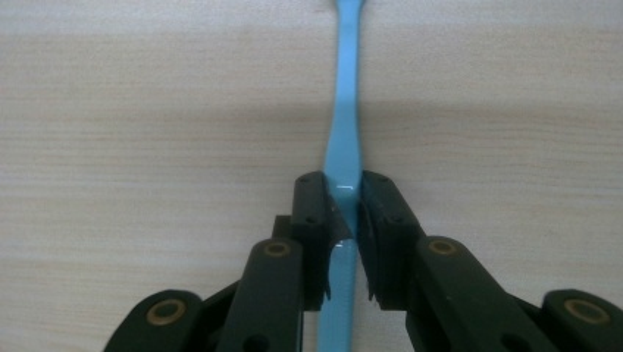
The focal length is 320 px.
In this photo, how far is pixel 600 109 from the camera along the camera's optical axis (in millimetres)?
112

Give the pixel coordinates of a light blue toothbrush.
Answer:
(346,110)

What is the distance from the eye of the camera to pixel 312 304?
0.076 meters

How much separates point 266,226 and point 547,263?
11.7cm

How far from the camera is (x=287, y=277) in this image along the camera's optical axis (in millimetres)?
60

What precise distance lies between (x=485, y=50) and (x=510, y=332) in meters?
0.095

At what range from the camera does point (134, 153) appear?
12.7cm

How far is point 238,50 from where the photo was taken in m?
0.112

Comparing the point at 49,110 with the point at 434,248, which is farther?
the point at 49,110

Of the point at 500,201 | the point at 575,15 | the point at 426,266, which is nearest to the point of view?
the point at 426,266

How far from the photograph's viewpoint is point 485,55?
0.108 meters

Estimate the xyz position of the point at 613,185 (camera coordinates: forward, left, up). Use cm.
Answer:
(12.0, -11.4, -0.4)

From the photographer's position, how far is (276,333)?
47mm

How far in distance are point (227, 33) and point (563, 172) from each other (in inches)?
5.26

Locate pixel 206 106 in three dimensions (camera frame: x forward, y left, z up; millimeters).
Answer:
(119, 39, 26)

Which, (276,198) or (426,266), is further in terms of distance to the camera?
(276,198)

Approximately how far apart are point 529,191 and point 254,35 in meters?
0.118

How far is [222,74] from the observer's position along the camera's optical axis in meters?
0.115
